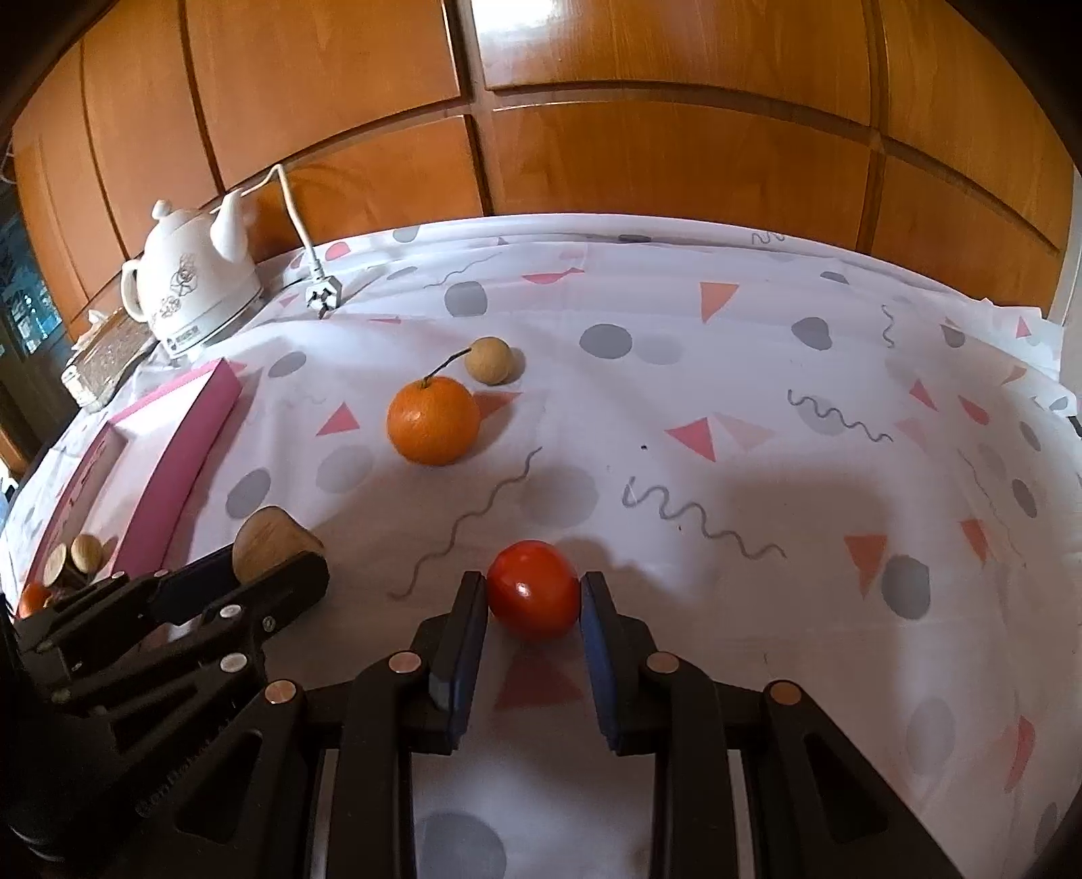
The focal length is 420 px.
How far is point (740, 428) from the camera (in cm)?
17.9
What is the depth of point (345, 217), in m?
0.377
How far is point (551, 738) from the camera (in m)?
0.103
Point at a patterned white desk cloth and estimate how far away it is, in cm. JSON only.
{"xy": [817, 462], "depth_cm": 15.9}
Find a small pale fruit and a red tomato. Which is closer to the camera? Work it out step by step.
Small pale fruit: pixel (490, 361), depth ≈ 20.7 cm
Red tomato: pixel (531, 593), depth ≈ 11.1 cm
Comparison: 11.1 < 20.7
Answer: red tomato
